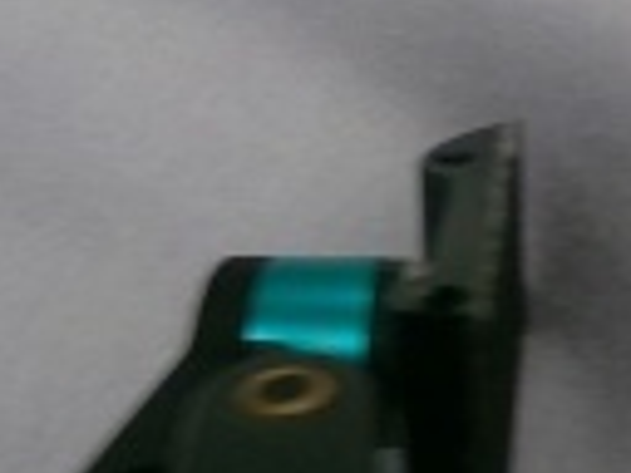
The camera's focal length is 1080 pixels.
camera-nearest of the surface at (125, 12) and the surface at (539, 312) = surface at (539, 312)
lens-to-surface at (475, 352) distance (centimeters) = 7.0
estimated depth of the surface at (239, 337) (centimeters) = 7.9
